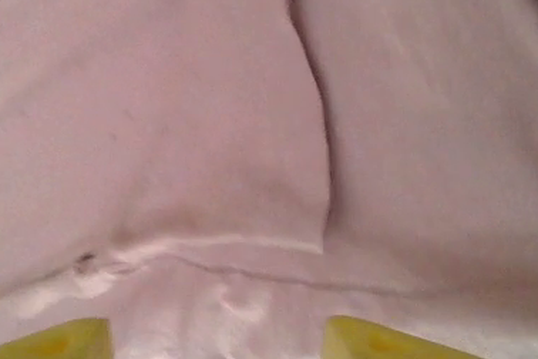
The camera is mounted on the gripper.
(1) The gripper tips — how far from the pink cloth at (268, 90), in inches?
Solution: ~4.3 inches
